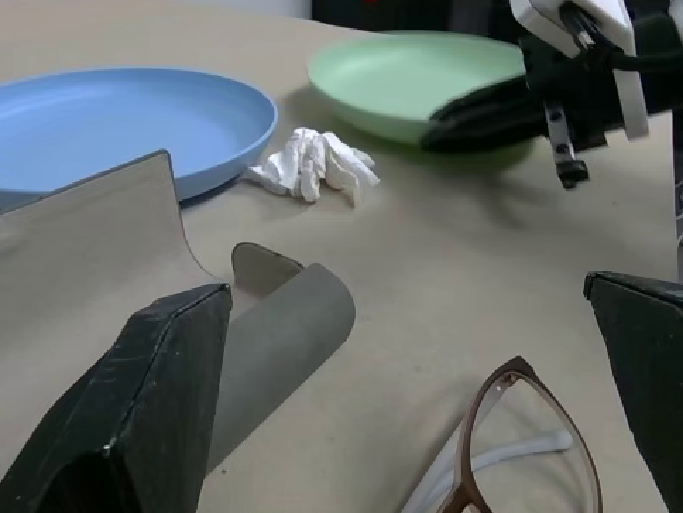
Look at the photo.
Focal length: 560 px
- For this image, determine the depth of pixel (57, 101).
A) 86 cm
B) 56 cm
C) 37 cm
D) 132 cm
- C) 37 cm
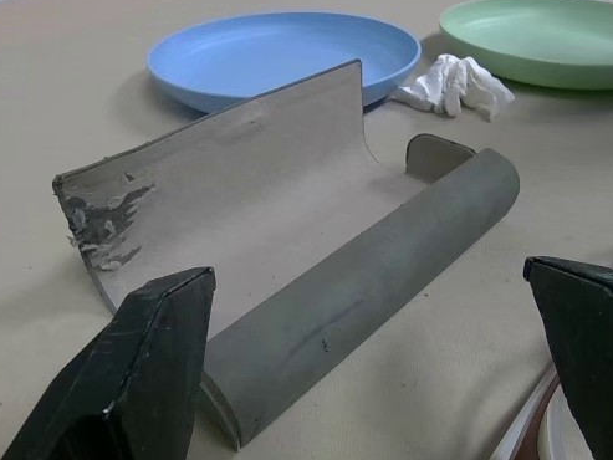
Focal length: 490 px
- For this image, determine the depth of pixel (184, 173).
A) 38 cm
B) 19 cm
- B) 19 cm
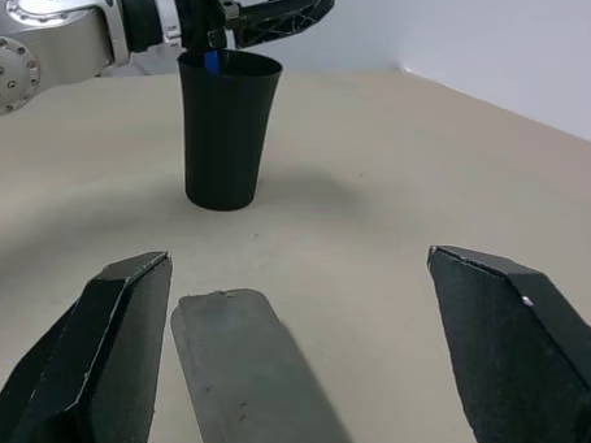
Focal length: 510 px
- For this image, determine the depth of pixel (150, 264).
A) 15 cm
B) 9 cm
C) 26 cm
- B) 9 cm
